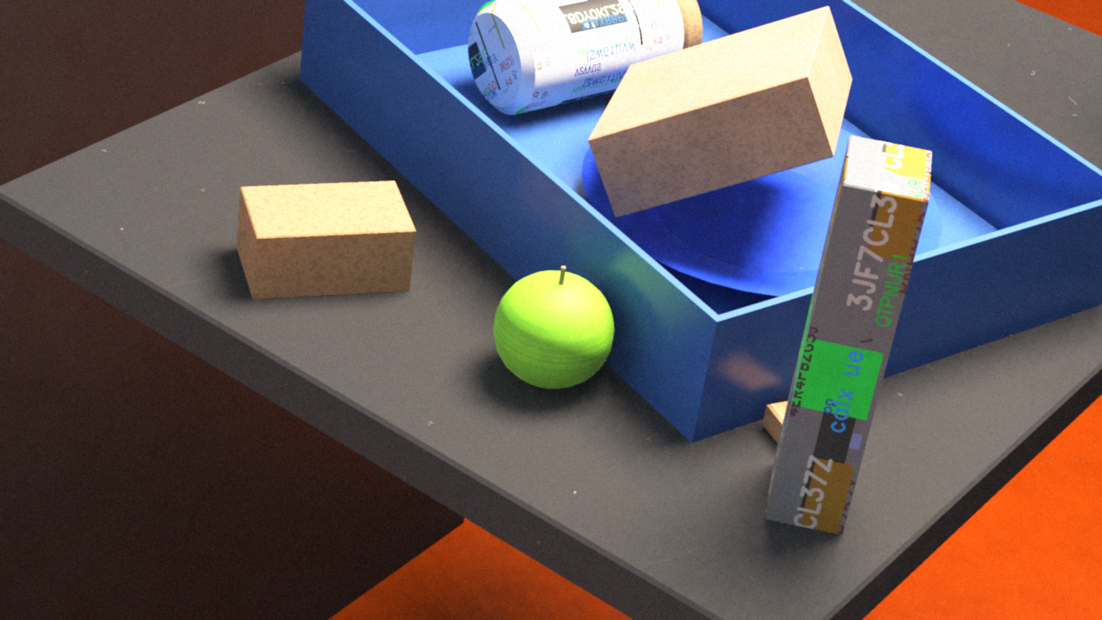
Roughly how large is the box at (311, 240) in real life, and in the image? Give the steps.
Actual size ≈ 9.7 cm
Endpoints: (237, 243), (414, 236)
Apparent size = √((414 - 237)² + (243 - 236)²) = 177 px
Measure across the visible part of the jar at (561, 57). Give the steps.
Actual size ≈ 11.6 cm
Endpoints: (468, 57), (657, 57)
Apparent size = 657 - 468 = 189 px
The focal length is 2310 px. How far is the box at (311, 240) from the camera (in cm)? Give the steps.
Distance = focal length × actual size / apparent size = 2310 × 9.7 / 177 = 126.6 cm
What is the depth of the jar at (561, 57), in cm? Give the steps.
Distance = focal length × actual size / apparent size = 2310 × 11.6 / 189 = 141.8 cm
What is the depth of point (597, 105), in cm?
143.6
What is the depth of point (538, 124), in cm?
140.7
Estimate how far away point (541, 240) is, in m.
1.24
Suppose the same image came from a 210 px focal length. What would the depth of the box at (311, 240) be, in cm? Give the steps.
Distance = focal length × actual size / apparent size = 210 × 9.7 / 177 = 11.5 cm
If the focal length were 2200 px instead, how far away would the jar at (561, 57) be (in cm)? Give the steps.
Distance = focal length × actual size / apparent size = 2200 × 11.6 / 189 = 135.0 cm
